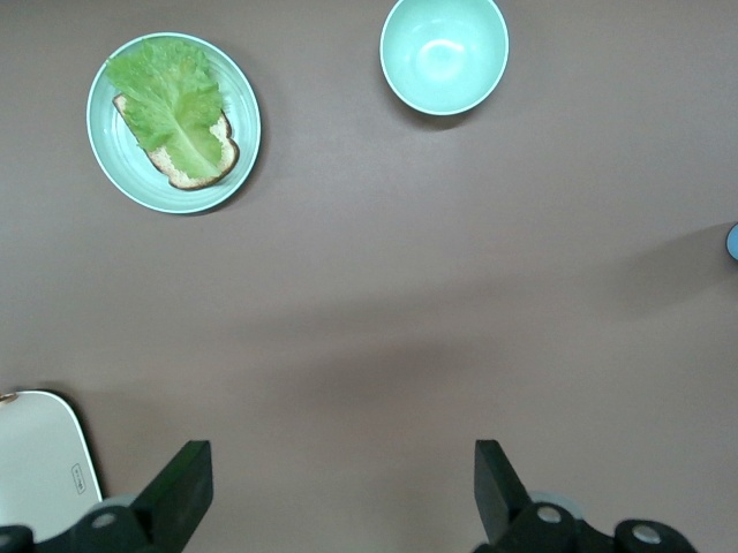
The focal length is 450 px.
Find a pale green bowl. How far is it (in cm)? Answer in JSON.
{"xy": [444, 48], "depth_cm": 50.4}
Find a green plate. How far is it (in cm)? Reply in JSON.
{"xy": [123, 161], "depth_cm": 52.8}
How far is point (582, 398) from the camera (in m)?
0.584
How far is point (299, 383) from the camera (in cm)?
58.3
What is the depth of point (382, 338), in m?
0.572
